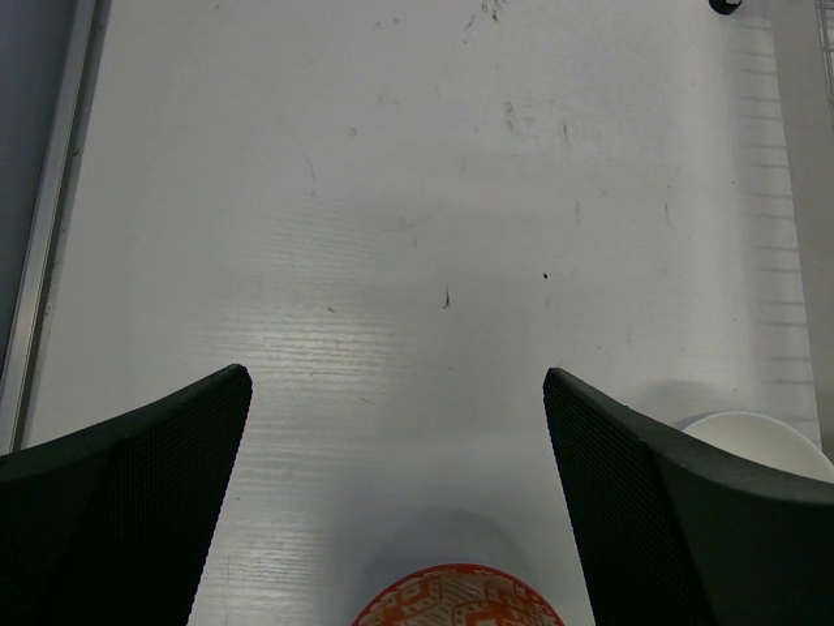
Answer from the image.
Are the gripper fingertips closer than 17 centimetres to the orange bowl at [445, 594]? Yes
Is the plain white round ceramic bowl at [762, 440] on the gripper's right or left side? right
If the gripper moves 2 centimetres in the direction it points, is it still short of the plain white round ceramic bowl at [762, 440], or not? Yes
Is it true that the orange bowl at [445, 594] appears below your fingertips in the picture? Yes
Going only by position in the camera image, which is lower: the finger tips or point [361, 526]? Point [361, 526]
